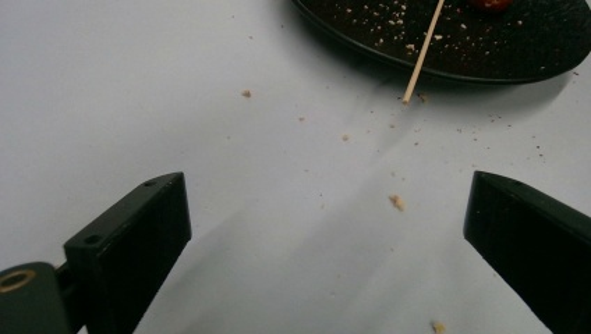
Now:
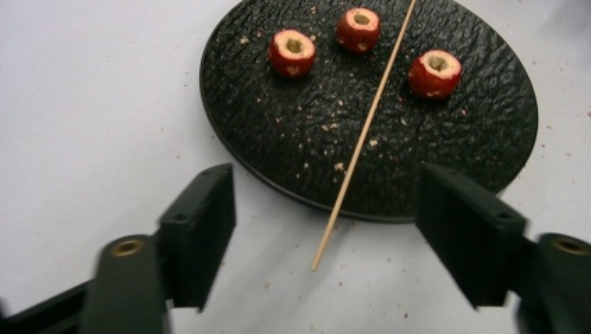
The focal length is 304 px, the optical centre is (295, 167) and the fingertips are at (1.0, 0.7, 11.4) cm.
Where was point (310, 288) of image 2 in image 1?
[387, 145]
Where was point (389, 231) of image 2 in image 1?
[459, 106]
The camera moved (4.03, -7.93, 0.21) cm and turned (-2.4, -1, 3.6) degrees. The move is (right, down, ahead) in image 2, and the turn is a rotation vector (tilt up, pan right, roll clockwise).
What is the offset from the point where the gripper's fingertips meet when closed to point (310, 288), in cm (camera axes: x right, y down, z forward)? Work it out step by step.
In image 1: (387, 145)
Lens distortion: small
With the camera's turn undone = (387, 145) rotated by (2.4, 1, -3.6) degrees = (391, 126)
Shift in y = 126 - 288 = -162 px
Pixels from centre = 126 - 167 = -41 px
Depth = (focal length · move down - pixels from centre · move ahead) / shift = (304 · (-7.93) - (-41) · 0.21) / (-162) = (-2410.72 - (-8.61)) / (-162) = -2402.11 / (-162) = 14.8 cm
Right of the camera = (x - centre x) · depth / focal length = (310 - 295) · 14.8 / 304 = 0.7 cm
Down from the camera = (y - centre y) · depth / focal length = (288 - 167) · 14.8 / 304 = 5.9 cm
From the fingertips = (right, down, depth) - fingertips = (0.7, 5.9, 14.8) - (1.0, 0.7, 11.4) = (-0.3, 5.2, 3.4) cm
Is that point where the fingertips would close? no
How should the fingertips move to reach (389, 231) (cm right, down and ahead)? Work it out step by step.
In image 1: (459, 106)
Lens distortion: small
With the camera's turn undone = (459, 106) rotated by (2.4, 1, -3.6) degrees = (463, 81)
Shift in y = 81 - 231 = -150 px
Pixels from centre = 81 - 167 = -86 px
Depth = (focal length · move down - pixels from centre · move ahead) / shift = (304 · (-7.93) - (-86) · 0.21) / (-150) = (-2410.72 - (-18.06)) / (-150) = -2392.66 / (-150) = 16.0 cm
Right of the camera = (x - centre x) · depth / focal length = (389 - 295) · 16.0 / 304 = 4.9 cm
Down from the camera = (y - centre y) · depth / focal length = (231 - 167) · 16.0 / 304 = 3.4 cm
From the fingertips = (right, down, depth) - fingertips = (4.9, 3.4, 16.0) - (1.0, 0.7, 11.4) = (3.9, 2.7, 4.6) cm
Is that point where the fingertips would close? no
